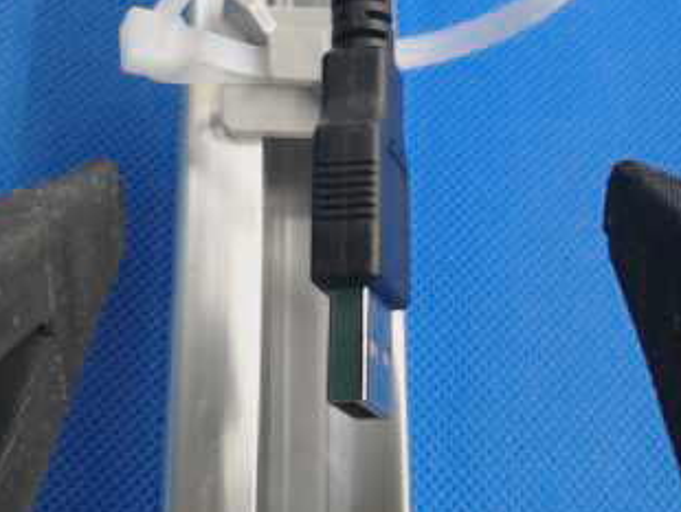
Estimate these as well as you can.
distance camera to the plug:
0.147 meters
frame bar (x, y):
x=225, y=398
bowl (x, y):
not in the image
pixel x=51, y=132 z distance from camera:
0.211 meters
